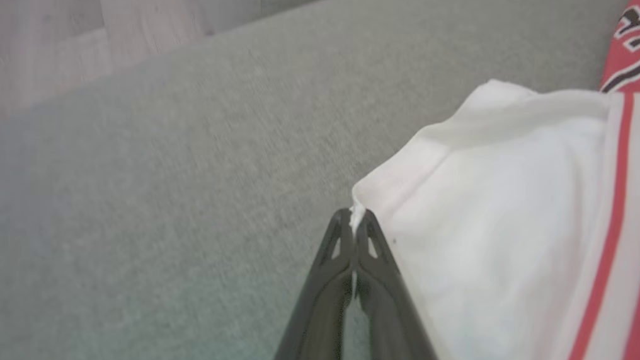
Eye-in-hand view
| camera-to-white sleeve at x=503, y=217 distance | 0.102 metres |
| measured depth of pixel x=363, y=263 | 0.078 metres |
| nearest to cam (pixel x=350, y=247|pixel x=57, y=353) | pixel x=350, y=247 |
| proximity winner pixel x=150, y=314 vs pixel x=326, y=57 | pixel x=150, y=314 |
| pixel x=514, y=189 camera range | 0.107 metres |
